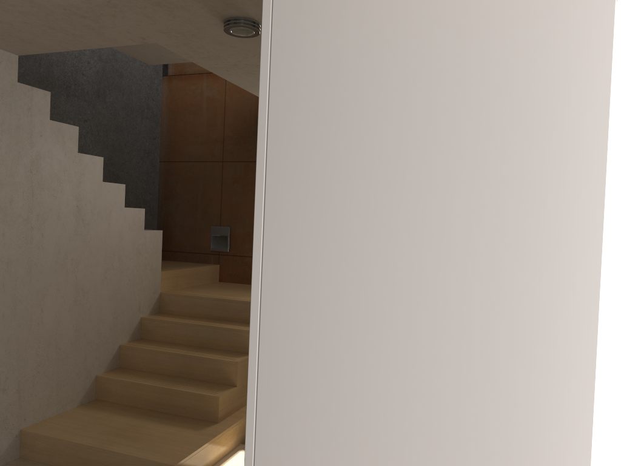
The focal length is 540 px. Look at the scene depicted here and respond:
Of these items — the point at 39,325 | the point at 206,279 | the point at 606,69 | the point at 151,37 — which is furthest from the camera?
the point at 206,279

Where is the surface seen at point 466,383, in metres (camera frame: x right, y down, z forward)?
(0.26, 0.25, 0.90)

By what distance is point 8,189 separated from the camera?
10.6 feet

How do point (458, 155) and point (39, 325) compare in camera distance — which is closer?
point (458, 155)

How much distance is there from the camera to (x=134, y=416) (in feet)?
12.1

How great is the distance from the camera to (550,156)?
855 mm

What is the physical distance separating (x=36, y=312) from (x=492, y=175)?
11.0 ft

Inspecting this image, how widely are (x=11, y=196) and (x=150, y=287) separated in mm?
1538

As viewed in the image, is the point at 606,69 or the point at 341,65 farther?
the point at 341,65

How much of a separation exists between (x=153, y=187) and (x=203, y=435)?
315cm

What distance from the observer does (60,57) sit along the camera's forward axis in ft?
15.0

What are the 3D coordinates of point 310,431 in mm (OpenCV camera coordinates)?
(-1, 368, 1000)

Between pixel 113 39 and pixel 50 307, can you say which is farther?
pixel 50 307

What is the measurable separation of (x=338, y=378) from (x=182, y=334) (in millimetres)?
3560

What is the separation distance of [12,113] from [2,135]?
0.16m

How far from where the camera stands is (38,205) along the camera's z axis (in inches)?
136

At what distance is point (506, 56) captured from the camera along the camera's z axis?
0.88 meters

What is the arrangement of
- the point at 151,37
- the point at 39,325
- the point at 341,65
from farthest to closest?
the point at 39,325 > the point at 151,37 > the point at 341,65

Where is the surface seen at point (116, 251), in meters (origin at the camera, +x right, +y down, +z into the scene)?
(-1.50, 0.14, 4.15)

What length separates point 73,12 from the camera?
8.26 ft

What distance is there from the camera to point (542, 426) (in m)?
0.86

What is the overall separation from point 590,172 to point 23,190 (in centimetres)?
335

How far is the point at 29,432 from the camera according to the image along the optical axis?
3375 mm
